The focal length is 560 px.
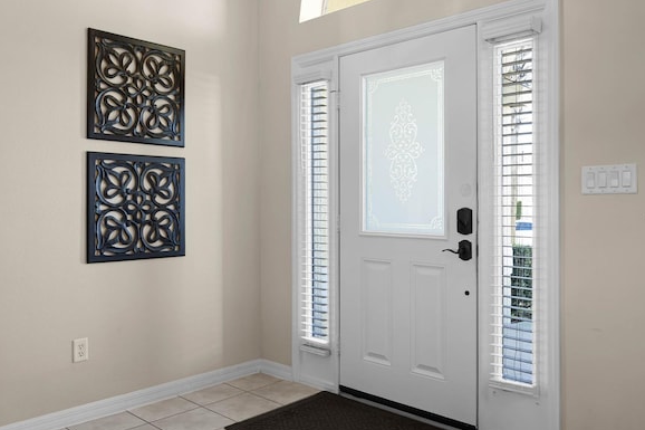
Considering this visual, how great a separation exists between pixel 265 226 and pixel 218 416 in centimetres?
127

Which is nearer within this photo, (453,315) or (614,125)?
(614,125)

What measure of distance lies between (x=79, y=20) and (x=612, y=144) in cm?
260

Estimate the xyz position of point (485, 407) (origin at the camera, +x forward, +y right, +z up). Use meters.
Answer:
(2.64, 0.77, -0.91)

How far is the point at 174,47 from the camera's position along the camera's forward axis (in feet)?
10.8

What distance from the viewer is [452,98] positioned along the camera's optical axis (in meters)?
2.75

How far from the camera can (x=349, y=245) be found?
323 centimetres

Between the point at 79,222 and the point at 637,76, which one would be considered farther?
the point at 79,222

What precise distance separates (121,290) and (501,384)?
2.03 m

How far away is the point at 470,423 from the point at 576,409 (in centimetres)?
54

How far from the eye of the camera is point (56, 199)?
281 cm

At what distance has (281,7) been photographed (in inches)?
142

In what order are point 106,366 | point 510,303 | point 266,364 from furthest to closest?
point 266,364, point 106,366, point 510,303

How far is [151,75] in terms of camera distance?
3172 mm

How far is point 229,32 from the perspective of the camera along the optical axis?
3.61 metres

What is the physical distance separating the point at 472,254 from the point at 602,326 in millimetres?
643

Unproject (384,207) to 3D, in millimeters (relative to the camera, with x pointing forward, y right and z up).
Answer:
(3063, 339, 43)

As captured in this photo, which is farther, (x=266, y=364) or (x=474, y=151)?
(x=266, y=364)

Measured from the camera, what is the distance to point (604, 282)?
7.47 feet

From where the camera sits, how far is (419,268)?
2906mm

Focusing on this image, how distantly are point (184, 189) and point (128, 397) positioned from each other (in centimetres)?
121

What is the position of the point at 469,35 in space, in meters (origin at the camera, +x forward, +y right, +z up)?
(2.69, 0.71, 0.86)

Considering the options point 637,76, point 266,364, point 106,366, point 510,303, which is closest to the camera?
point 637,76
